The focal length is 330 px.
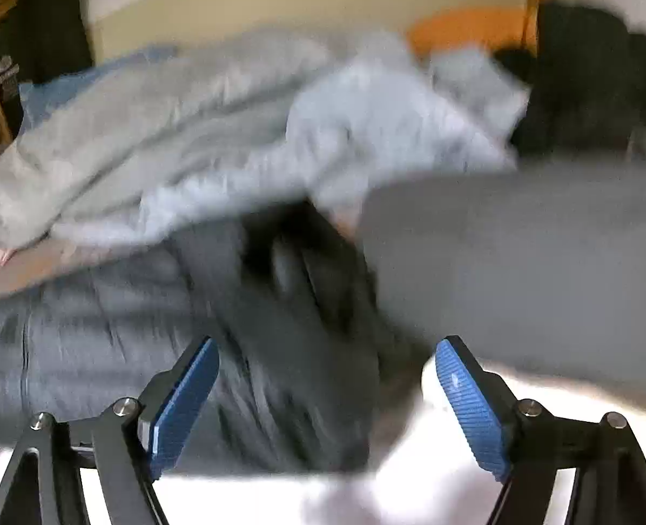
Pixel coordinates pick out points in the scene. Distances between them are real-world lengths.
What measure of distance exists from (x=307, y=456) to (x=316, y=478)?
0.04 m

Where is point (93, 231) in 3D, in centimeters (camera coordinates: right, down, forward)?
(-42.9, -5.4, 51.4)

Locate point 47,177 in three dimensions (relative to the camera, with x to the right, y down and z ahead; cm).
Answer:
(-59.7, -17.6, 51.9)

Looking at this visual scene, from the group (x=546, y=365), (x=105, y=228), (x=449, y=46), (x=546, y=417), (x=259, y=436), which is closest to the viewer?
(x=546, y=417)

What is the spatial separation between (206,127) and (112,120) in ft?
0.71

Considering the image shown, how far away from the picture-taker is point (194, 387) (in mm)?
91

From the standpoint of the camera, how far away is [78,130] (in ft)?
1.77

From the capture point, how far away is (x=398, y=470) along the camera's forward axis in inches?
6.91

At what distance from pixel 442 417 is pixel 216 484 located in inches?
6.32

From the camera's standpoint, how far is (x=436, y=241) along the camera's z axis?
0.520ft

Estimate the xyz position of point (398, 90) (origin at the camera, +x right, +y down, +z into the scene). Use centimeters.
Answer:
(11.3, -25.7, 44.1)

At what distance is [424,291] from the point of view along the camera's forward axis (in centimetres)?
15.1

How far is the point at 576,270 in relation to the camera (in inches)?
4.26

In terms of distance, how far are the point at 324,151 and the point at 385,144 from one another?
0.10 m

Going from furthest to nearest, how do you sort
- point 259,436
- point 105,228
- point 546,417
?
point 105,228, point 259,436, point 546,417

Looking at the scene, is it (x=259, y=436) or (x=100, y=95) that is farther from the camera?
(x=100, y=95)

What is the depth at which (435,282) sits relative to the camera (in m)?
0.15

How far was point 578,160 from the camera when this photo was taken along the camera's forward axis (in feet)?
0.50

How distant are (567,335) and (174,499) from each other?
0.25 m

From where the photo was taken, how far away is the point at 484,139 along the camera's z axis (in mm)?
399

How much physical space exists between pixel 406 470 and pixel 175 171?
0.56 meters

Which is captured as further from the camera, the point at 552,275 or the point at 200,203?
the point at 200,203

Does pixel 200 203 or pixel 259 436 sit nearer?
pixel 259 436
